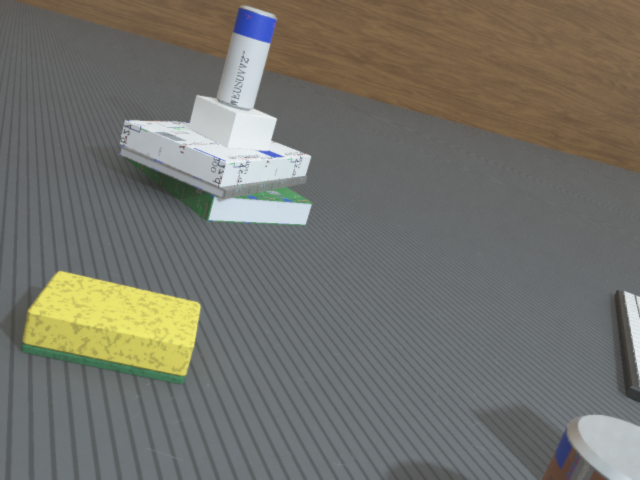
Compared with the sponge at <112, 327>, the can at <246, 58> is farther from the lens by 44 centimeters.
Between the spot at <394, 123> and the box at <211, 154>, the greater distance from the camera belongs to the spot at <394, 123>.
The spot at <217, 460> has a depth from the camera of 40 centimeters.
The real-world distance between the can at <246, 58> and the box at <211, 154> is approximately 16 centimeters.
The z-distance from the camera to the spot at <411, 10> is 374 centimeters.
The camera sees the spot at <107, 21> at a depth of 316 centimeters.
